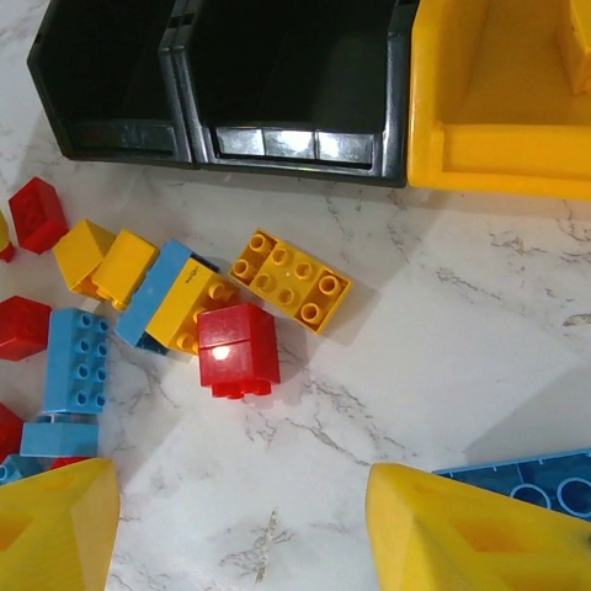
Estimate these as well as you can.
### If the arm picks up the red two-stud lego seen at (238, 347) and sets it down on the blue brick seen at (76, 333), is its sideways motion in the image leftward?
yes

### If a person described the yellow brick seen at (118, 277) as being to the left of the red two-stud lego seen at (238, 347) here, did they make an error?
no

